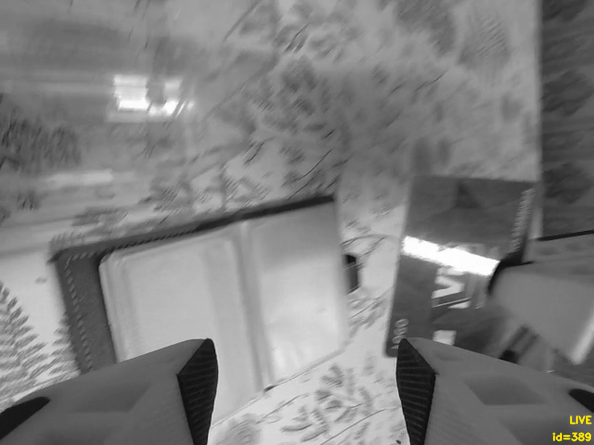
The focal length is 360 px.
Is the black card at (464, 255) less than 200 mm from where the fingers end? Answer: yep
